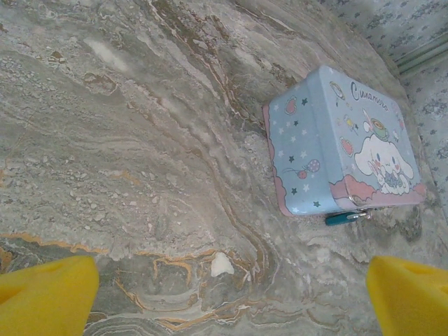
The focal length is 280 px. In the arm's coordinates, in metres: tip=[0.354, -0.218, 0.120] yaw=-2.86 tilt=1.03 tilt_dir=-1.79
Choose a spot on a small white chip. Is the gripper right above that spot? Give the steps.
Small white chip: pixel (222, 264)
Going straight down, the gripper lands at: (128, 278)
Gap right in the image: about 0.072 m
Gap up in the image: about 0.011 m
Image right, in the arm's axes = (cos(yaw), sin(yaw)) = (cos(-2.86), sin(-2.86)) = (-0.961, -0.278)
Image up, in the arm's axes = (-sin(yaw), cos(yaw)) = (0.278, -0.961)
Move = gap right * image right + gap up * image up = 0.072 * (-0.961, -0.278) + 0.011 * (0.278, -0.961) = (-0.066, -0.031) m
Target = tip + move = (0.354, -0.218) + (-0.066, -0.031) = (0.288, -0.249) m
Length of the move = sqrt((-0.066)^2 + (-0.031)^2) = 0.073 m
Lined up (within 0.02 m)? 0.073 >= 0.02, so no
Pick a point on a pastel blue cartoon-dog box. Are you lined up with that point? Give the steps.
Pastel blue cartoon-dog box: pixel (344, 143)
Going straight down, the gripper lands at: (128, 278)
Gap right in the image: about 0.138 m
Gap up in the image: about 0.105 m
Image right, in the arm's axes = (cos(yaw), sin(yaw)) = (cos(-2.86), sin(-2.86)) = (-0.961, -0.278)
Image up, in the arm's axes = (-sin(yaw), cos(yaw)) = (0.278, -0.961)
Move = gap right * image right + gap up * image up = 0.138 * (-0.961, -0.278) + 0.105 * (0.278, -0.961) = (-0.103, -0.139) m
Target = tip + move = (0.354, -0.218) + (-0.103, -0.139) = (0.251, -0.357) m
Length of the move = sqrt((-0.103)^2 + (-0.139)^2) = 0.173 m
Lined up (within 0.02 m)? 0.173 >= 0.02, so no
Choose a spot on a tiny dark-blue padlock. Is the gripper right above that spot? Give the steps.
Tiny dark-blue padlock: pixel (344, 217)
Going straight down, the gripper lands at: (128, 278)
Gap right in the image: about 0.213 m
Gap up in the image: about 0.063 m
Image right, in the arm's axes = (cos(yaw), sin(yaw)) = (cos(-2.86), sin(-2.86)) = (-0.961, -0.278)
Image up, in the arm's axes = (-sin(yaw), cos(yaw)) = (0.278, -0.961)
Move = gap right * image right + gap up * image up = 0.213 * (-0.961, -0.278) + 0.063 * (0.278, -0.961) = (-0.187, -0.120) m
Target = tip + move = (0.354, -0.218) + (-0.187, -0.120) = (0.167, -0.338) m
Length of the move = sqrt((-0.187)^2 + (-0.120)^2) = 0.222 m
Lined up (within 0.02 m)? 0.222 >= 0.02, so no
